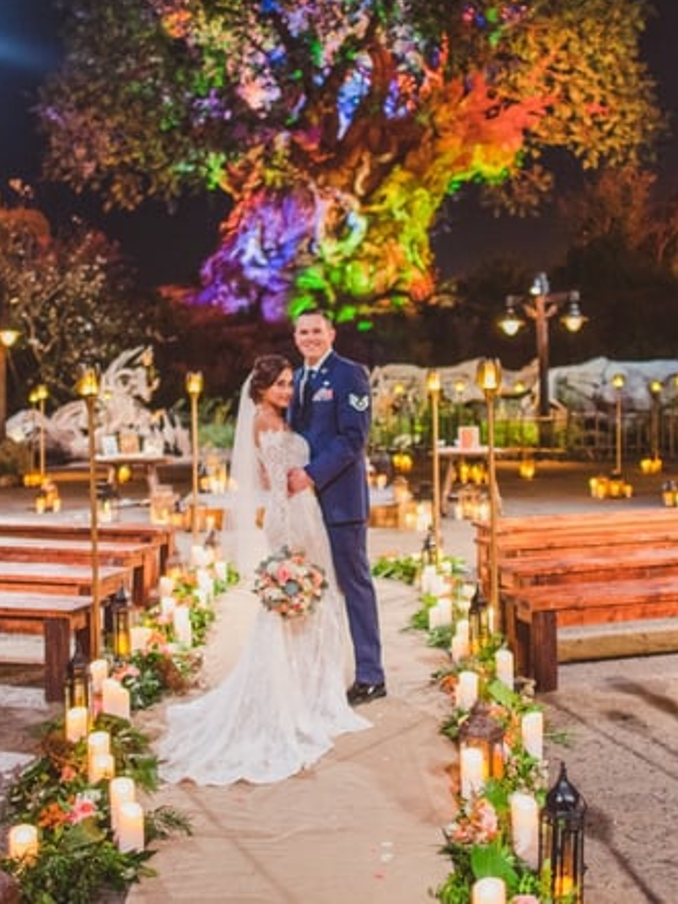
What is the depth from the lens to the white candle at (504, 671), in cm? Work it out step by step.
Edges: (504, 647), (506, 687)
Real size across the view ≈ 20.1 cm
Size in the image = √((506 − 504)² + (687 − 647)²) = 40 px
Focal length ≈ 1190 px
Depth = focal length × real size ÷ size in the image = 1190 × 20.1 ÷ 40 = 598.0 cm
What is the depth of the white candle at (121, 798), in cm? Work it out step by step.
Edges: (115, 777), (115, 832)
Real size across the view ≈ 19.6 cm
Size in the image = 832 − 777 = 55 px
Depth = focal length × real size ÷ size in the image = 1190 × 19.6 ÷ 55 = 424.1 cm
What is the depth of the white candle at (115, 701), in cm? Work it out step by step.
Edges: (114, 677), (114, 717)
Real size across the view ≈ 18.2 cm
Size in the image = 717 − 677 = 40 px
Depth = focal length × real size ÷ size in the image = 1190 × 18.2 ÷ 40 = 541.5 cm
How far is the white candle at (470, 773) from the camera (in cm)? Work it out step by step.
Edges: (470, 746), (470, 799)
Real size across the view ≈ 19.3 cm
Size in the image = 799 − 746 = 53 px
Depth = focal length × real size ÷ size in the image = 1190 × 19.3 ÷ 53 = 433.3 cm
